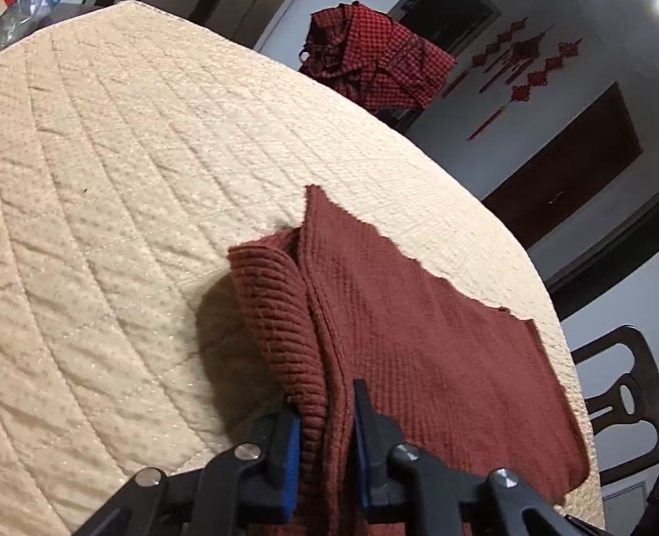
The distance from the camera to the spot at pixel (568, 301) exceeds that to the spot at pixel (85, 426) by 96.9 inches.
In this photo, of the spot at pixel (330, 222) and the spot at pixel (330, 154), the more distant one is the spot at pixel (330, 154).
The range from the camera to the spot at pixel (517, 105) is 81.2 inches.
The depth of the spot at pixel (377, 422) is 3.7 inches.
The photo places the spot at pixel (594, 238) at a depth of 86.1 inches.
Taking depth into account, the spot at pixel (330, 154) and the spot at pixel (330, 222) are 5.5 inches apart.
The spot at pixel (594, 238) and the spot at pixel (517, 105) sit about 51.6 inches from each other.
